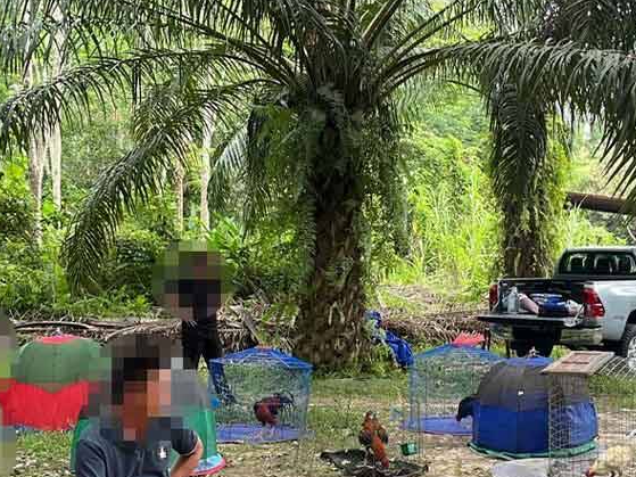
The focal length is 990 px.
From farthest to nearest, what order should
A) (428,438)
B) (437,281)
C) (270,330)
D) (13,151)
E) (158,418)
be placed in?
1. (437,281)
2. (270,330)
3. (13,151)
4. (428,438)
5. (158,418)

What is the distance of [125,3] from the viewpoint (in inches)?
356

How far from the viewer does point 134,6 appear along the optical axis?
9304mm

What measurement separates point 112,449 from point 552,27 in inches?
290

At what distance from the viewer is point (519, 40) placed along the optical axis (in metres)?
9.16

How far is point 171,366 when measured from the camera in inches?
133

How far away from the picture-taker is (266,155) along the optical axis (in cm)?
1039

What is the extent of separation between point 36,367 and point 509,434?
12.3ft

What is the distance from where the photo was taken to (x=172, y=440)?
370cm

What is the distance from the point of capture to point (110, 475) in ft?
11.6

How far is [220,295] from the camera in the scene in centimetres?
617

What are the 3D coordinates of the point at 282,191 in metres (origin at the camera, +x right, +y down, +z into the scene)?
(-0.37, -0.49, 10.50)

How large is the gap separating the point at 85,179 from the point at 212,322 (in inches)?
1050

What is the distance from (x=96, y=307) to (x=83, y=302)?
0.25 m

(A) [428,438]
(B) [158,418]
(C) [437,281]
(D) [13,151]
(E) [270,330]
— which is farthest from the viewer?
(C) [437,281]

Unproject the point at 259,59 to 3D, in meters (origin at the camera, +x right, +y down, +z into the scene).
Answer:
(-0.60, -1.85, 10.36)

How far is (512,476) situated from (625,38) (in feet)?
15.2

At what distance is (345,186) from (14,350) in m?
7.18

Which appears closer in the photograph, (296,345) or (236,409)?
(236,409)

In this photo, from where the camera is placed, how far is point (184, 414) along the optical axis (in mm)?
3585

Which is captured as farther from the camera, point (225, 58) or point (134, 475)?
point (225, 58)

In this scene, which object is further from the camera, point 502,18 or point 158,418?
point 502,18

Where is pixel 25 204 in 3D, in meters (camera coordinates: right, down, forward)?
(-5.22, -0.61, 18.14)
